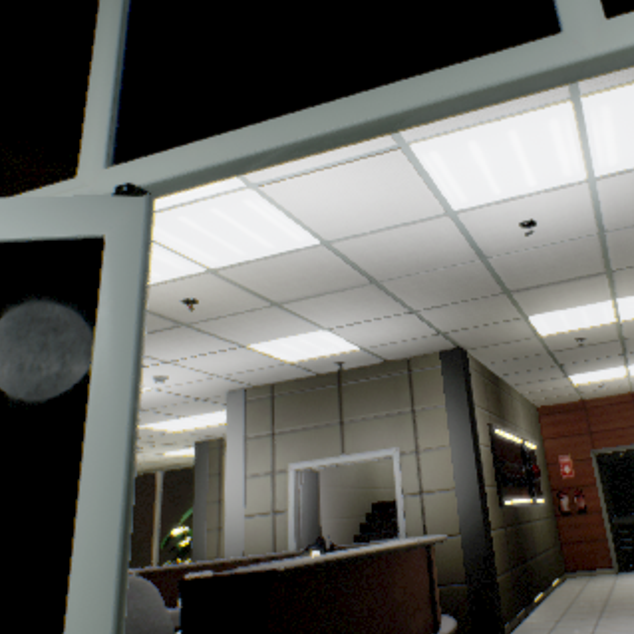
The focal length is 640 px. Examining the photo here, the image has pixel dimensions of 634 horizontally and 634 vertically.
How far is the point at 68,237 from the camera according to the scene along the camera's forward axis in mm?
1399

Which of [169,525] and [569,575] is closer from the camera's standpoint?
[569,575]

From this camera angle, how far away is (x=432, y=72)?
1136 mm

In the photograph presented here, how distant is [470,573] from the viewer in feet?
24.2

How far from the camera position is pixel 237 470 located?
9.13 meters

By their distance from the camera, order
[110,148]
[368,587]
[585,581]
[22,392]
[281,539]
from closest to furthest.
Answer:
1. [22,392]
2. [110,148]
3. [368,587]
4. [281,539]
5. [585,581]

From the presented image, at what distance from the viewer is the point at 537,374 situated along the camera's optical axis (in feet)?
33.0

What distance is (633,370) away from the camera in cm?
1034

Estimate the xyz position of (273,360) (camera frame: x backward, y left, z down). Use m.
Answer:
(-8.10, 0.47, 0.49)

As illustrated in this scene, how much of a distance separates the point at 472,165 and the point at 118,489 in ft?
10.3

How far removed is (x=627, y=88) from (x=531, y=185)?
1.07m

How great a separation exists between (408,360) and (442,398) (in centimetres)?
68

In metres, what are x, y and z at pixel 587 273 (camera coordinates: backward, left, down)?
(-5.70, -2.57, -0.42)

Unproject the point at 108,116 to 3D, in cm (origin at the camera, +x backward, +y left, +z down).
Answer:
(-151, 46, -46)

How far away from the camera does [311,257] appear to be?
5.09 metres

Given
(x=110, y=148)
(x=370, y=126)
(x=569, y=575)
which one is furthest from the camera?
(x=569, y=575)

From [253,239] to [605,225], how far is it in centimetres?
272

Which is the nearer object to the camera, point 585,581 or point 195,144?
point 195,144

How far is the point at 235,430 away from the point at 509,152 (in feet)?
21.5

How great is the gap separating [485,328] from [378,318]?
1.45m

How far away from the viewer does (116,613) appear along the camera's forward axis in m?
1.18

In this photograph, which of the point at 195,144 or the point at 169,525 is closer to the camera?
the point at 195,144

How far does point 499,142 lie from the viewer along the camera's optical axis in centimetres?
354
